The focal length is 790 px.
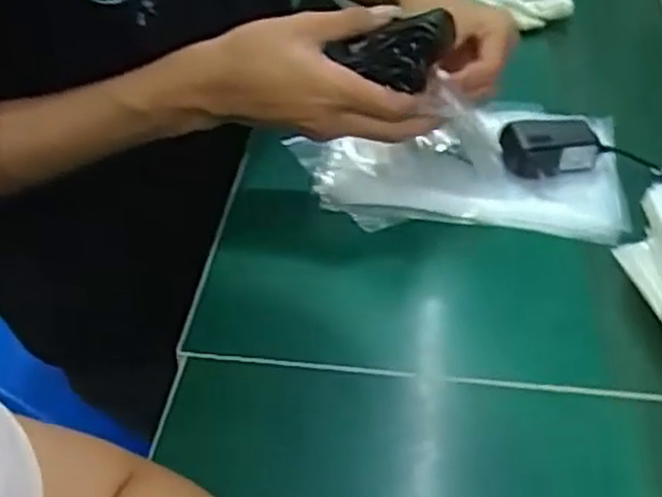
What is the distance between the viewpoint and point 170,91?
21.35 inches

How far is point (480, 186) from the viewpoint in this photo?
60.1cm

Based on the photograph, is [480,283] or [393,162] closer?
[480,283]

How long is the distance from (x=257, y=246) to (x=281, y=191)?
55mm

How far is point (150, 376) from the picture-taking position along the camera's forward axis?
2.299 ft

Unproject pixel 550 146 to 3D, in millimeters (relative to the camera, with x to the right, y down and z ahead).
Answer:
(171, -79, 606)

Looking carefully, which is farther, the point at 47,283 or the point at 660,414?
the point at 47,283

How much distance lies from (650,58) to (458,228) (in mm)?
846

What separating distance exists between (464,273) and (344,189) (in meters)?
0.11

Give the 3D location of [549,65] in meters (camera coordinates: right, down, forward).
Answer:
(0.365, -0.302, 1.308)

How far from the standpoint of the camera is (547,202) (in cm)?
58.5

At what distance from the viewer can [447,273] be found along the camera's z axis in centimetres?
55.0

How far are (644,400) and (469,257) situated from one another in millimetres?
163

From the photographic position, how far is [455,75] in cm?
57.5

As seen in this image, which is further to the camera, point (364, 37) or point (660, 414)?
point (364, 37)

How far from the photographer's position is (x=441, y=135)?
650 mm

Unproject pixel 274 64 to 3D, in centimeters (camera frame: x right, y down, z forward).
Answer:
(-3.5, -11.8, 52.7)

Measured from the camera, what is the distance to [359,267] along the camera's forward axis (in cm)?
55.1

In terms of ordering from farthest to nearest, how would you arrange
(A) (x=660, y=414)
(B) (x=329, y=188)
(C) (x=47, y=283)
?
(C) (x=47, y=283)
(B) (x=329, y=188)
(A) (x=660, y=414)

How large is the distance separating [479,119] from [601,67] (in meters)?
0.80

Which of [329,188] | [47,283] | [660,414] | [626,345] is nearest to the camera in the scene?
[660,414]

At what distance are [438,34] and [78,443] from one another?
351 millimetres

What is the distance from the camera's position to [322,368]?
1.564 feet
